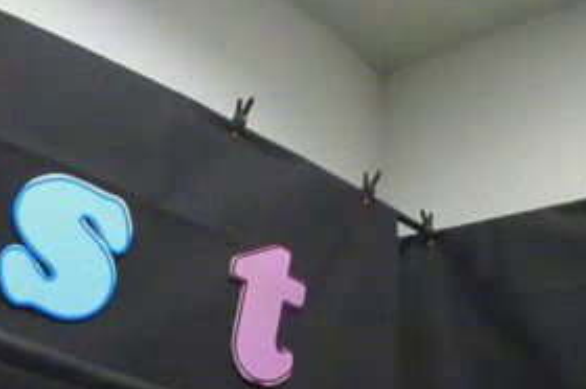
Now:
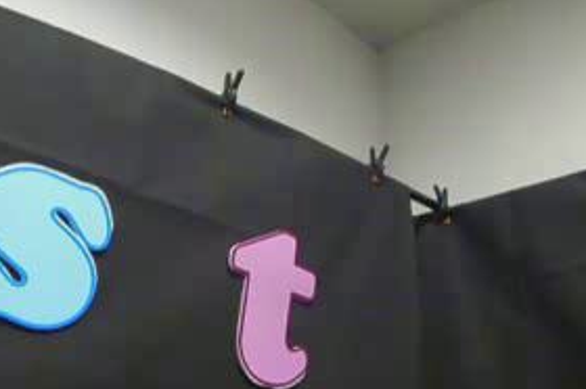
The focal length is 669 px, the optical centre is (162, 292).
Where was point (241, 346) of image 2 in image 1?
[236, 345]
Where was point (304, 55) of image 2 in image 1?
[313, 82]
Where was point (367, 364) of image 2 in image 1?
[347, 370]
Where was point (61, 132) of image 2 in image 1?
[91, 147]
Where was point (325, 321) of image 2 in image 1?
[312, 327]
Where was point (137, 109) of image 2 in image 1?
[158, 129]
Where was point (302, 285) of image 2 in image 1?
[294, 294]
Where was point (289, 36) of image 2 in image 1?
[301, 64]
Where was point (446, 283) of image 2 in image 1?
[425, 300]
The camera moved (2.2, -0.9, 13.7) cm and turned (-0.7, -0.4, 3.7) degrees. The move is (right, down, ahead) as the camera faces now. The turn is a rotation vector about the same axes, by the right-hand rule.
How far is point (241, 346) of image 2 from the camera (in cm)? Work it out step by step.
In image 1: (236, 345)
Lens distortion: too large to triangulate
Depth: about 98.9 cm
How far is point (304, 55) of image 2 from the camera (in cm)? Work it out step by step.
In image 1: (313, 82)
Lens distortion: too large to triangulate
Depth: about 257.6 cm
